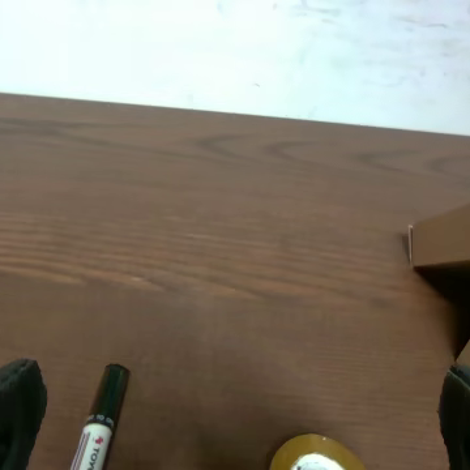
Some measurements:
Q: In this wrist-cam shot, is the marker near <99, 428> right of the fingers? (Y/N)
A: N
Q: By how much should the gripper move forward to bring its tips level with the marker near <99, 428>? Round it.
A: Estimated 3 inches.
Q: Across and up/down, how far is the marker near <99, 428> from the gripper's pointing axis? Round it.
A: The gripper should go 3 inches to the left and 5 inches down.
